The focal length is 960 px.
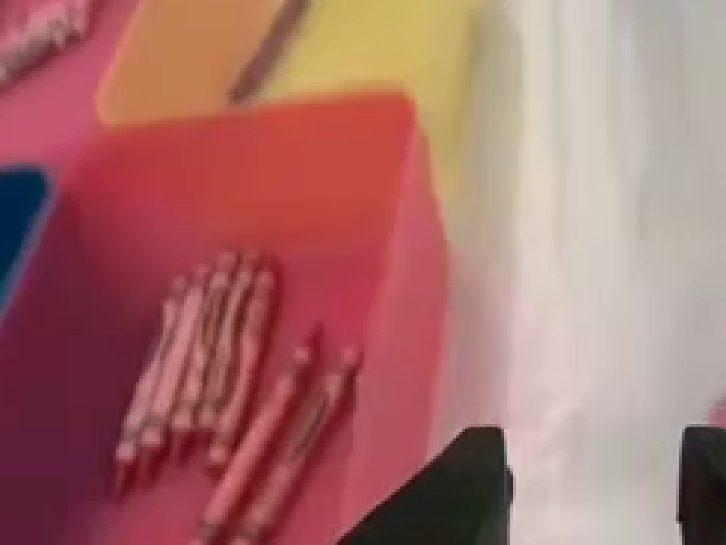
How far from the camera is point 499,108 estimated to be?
0.40 m

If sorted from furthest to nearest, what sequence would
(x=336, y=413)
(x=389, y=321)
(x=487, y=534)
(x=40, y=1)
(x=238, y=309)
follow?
(x=40, y=1) > (x=238, y=309) > (x=336, y=413) > (x=389, y=321) > (x=487, y=534)

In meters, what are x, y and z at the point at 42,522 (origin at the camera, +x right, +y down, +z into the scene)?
(-0.098, 0.078, 0.312)

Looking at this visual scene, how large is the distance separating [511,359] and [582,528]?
6.6 centimetres

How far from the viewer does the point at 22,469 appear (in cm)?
30.6

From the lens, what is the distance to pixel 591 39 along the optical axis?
40.8cm

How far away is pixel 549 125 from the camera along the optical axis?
38.1cm

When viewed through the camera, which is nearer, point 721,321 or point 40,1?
point 721,321

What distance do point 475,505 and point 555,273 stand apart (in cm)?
25.6

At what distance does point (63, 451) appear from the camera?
1.071 feet

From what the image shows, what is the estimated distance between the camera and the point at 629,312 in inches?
12.24

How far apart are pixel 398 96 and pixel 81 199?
0.12 metres

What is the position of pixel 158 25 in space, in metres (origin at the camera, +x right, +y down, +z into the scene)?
(-0.078, -0.097, 0.397)

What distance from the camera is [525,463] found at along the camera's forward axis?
290mm

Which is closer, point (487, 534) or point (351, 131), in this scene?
point (487, 534)

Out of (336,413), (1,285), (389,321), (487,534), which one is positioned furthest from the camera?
(1,285)

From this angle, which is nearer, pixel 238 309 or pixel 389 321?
pixel 389 321

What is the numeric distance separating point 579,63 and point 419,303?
0.526ft

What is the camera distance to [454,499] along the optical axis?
8.5cm

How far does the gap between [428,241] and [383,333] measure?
0.06 m

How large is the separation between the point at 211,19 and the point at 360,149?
5.47 inches

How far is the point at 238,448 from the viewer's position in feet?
1.06

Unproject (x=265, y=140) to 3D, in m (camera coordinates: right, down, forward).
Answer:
(-0.032, -0.045, 0.339)
